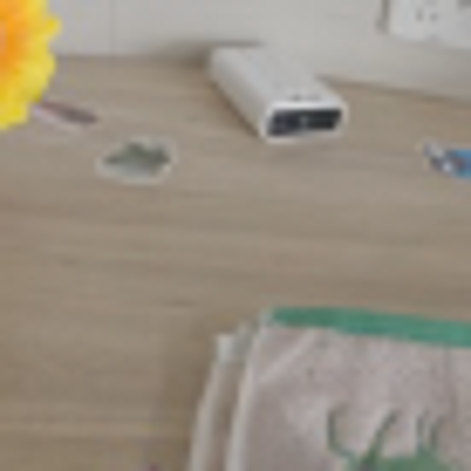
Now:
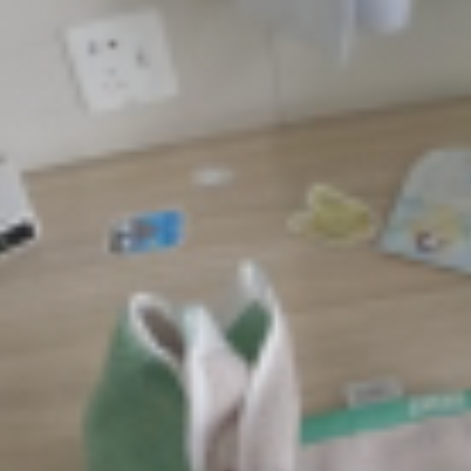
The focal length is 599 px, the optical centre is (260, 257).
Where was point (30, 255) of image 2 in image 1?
[333, 147]
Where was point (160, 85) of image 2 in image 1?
[465, 34]
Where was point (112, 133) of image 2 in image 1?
[394, 64]
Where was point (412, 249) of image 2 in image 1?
out of view
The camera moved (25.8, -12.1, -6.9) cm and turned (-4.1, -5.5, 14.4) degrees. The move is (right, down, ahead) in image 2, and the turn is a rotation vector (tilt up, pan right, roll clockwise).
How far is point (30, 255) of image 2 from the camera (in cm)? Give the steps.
In image 1: (333, 147)
Lens distortion: too large to triangulate
Depth ≈ 47.5 cm
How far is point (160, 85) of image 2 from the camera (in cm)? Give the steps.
In image 1: (465, 34)
Lens distortion: too large to triangulate
Depth ≈ 52.2 cm
